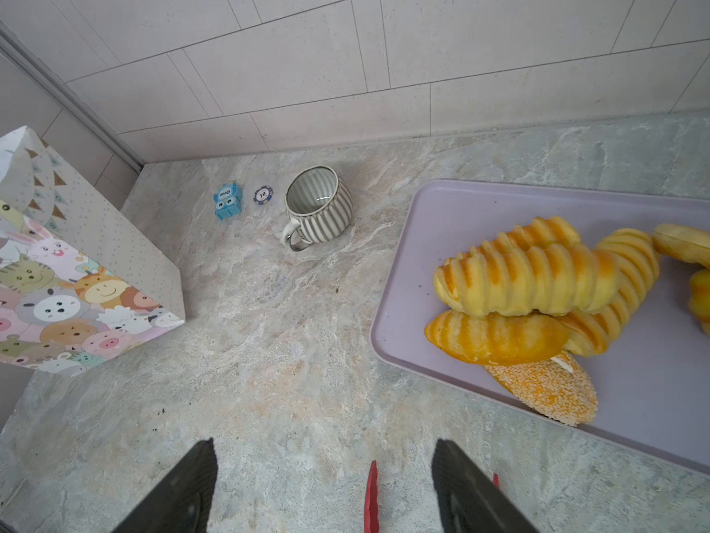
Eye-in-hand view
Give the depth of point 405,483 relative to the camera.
It's 32.0 cm away.
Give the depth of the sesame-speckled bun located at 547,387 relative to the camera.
It's 29.2 cm away.
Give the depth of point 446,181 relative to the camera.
It's 47.2 cm away.
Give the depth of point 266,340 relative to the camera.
It's 43.2 cm away.
